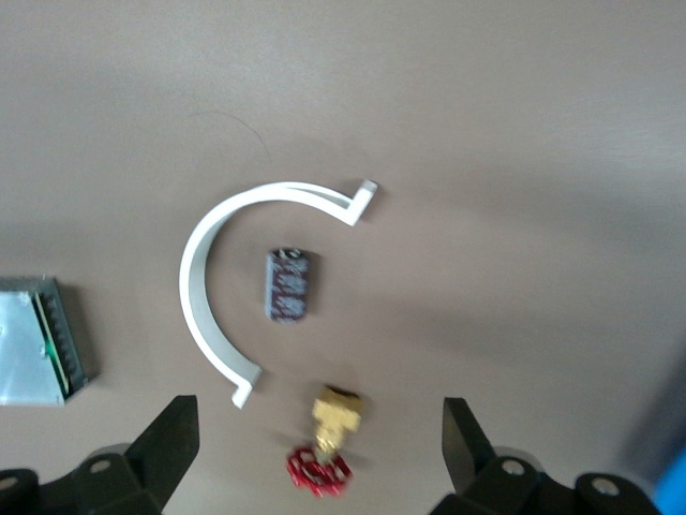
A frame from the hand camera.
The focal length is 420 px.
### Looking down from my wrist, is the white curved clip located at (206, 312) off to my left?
yes

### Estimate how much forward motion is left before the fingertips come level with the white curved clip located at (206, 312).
about 15.9cm

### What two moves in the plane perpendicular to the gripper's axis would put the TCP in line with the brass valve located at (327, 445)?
left by 0.4cm / down by 9.0cm

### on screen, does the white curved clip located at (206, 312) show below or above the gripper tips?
above

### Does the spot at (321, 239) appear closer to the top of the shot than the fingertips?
yes

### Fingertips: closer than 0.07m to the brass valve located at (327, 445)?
no

